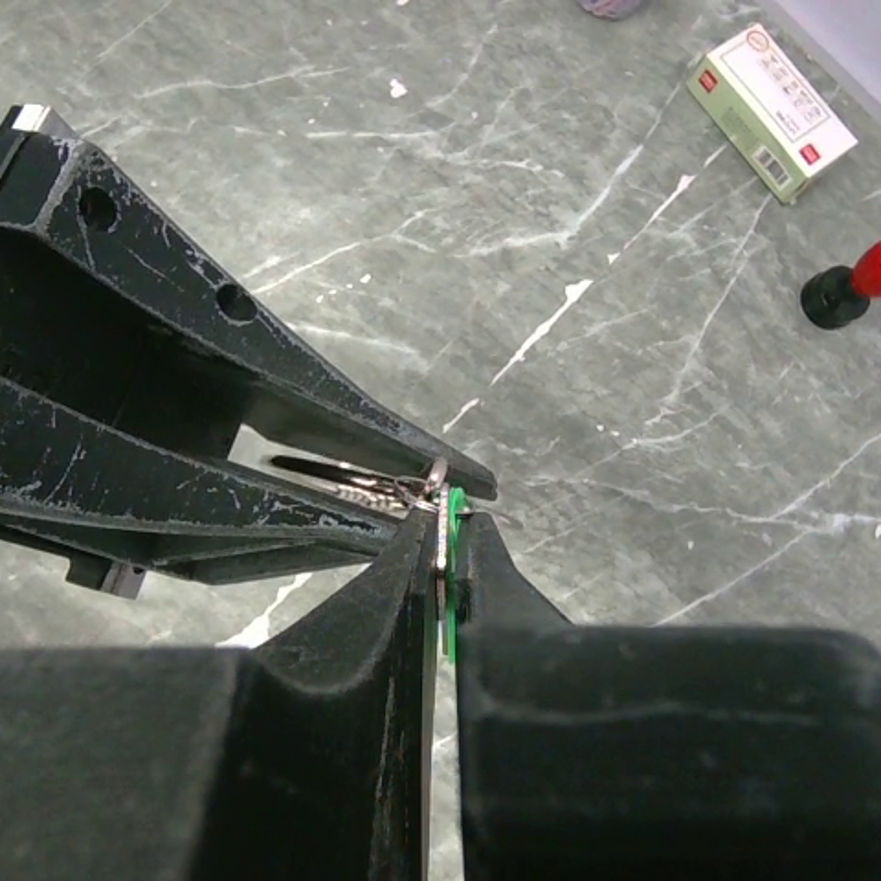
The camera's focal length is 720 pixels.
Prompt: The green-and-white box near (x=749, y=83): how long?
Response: Around 112 millimetres

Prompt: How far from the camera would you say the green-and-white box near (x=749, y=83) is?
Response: Around 488 millimetres

